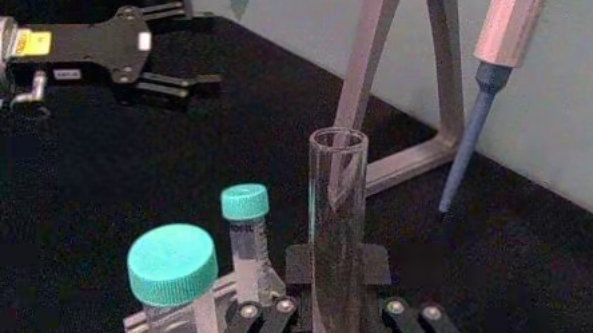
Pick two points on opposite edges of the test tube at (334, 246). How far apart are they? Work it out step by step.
Physical size ≈ 1.4 cm
Edges: (310, 246), (362, 246)
Size in the image = 362 - 310 = 52 px
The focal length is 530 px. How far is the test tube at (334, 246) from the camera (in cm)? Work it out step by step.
Distance from the camera = focal length * physical size / size in the image = 530 * 1.4 / 52 = 14.3 cm
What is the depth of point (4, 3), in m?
0.900
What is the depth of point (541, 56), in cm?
44.0
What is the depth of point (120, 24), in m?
0.411
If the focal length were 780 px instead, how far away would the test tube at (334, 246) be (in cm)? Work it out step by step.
Distance from the camera = focal length * physical size / size in the image = 780 * 1.4 / 52 = 21.0 cm
